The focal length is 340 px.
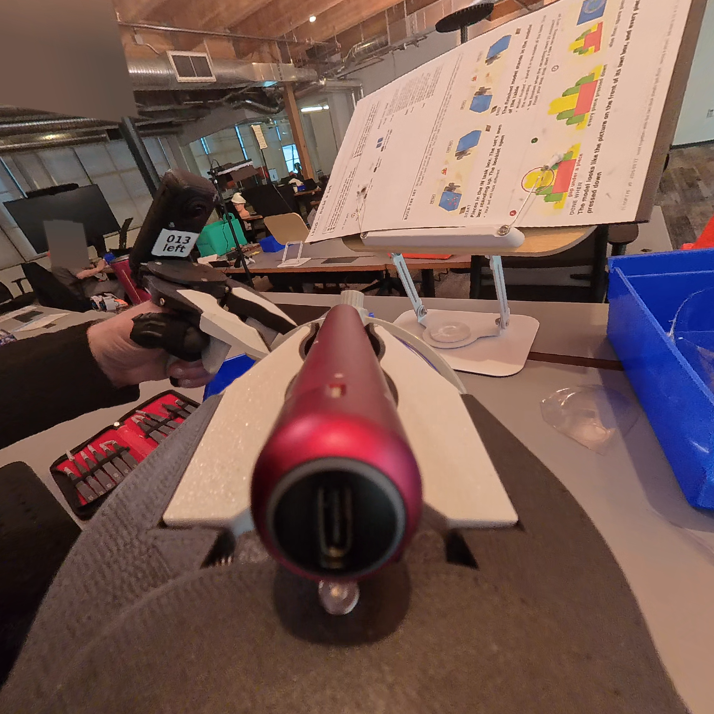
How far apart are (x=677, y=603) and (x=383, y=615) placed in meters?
0.287

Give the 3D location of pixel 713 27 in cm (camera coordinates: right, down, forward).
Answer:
(466.1, -432.5, 465.9)

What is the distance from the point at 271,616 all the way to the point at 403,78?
2.253 ft

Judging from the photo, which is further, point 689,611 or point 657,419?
point 657,419

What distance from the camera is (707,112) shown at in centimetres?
506.4

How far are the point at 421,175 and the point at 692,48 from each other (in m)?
0.252

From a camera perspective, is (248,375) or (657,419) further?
(657,419)

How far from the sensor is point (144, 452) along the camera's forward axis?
43.0 centimetres

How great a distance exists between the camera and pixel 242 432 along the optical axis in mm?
80

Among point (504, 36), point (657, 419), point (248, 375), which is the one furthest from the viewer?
point (504, 36)

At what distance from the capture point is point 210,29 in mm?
4628

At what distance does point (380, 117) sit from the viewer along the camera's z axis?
1.769ft

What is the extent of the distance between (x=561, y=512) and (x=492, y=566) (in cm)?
2.0

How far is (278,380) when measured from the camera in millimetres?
98

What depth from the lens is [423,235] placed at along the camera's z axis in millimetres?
411

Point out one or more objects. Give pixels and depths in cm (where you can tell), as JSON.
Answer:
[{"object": "red electric screwdriver", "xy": [341, 415], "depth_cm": 5.0}, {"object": "white document stand", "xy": [462, 336], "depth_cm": 51.4}, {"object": "printed sheet", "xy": [506, 133], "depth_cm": 39.3}, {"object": "loose clear dome", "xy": [584, 415]}]

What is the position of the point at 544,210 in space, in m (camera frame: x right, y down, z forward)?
(0.188, -0.149, 0.351)

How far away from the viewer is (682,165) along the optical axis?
4797mm
